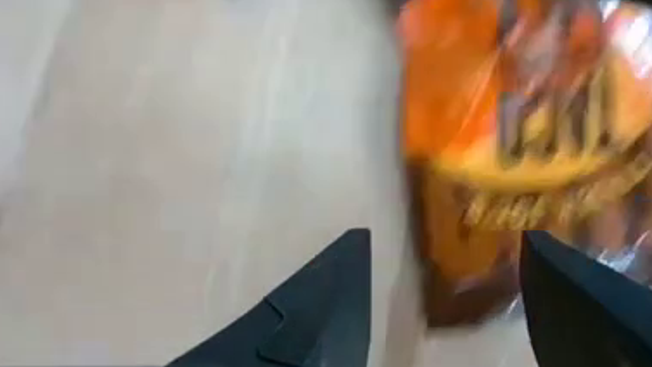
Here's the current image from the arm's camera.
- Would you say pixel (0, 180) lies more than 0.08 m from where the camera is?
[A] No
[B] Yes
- [B]
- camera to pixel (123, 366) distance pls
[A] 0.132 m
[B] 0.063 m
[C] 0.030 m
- [A]
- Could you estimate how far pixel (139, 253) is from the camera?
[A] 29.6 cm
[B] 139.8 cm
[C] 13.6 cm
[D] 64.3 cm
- [C]
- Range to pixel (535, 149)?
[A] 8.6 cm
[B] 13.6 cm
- [B]
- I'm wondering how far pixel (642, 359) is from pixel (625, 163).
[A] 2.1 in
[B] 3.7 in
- [B]
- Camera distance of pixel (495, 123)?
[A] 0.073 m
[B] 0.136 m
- [B]
